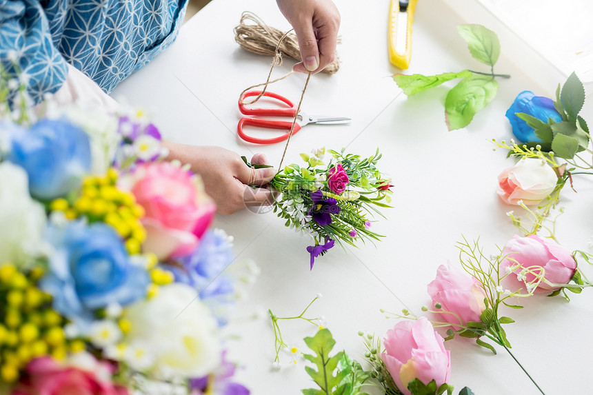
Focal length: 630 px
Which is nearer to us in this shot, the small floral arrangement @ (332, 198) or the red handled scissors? the small floral arrangement
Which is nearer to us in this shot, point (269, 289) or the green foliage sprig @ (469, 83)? point (269, 289)
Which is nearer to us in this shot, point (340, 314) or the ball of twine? point (340, 314)
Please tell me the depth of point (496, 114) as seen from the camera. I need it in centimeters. about 98.1 cm
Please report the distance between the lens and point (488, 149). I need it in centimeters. about 95.2 cm
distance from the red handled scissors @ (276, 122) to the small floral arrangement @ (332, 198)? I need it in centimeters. about 17.8 cm
